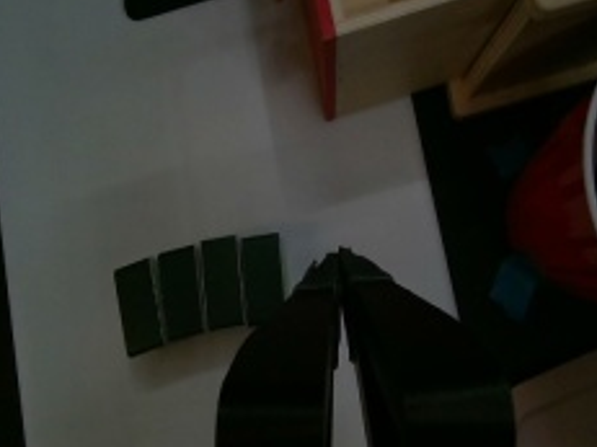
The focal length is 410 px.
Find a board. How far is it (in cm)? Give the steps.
Location: (143, 125)
Endpoints: (7, 256), (433, 206)
Size in pixels = sqrt((433 - 7)**2 + (256 - 206)**2) = 429 px
True size ~ 27.6 cm
Depth = focal length * true size / size in pixels = 410 * 27.6 / 429 = 26.4 cm
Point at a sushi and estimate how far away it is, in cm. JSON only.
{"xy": [200, 298], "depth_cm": 22.2}
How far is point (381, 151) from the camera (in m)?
0.27
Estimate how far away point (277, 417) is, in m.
0.07
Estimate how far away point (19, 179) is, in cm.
26.1
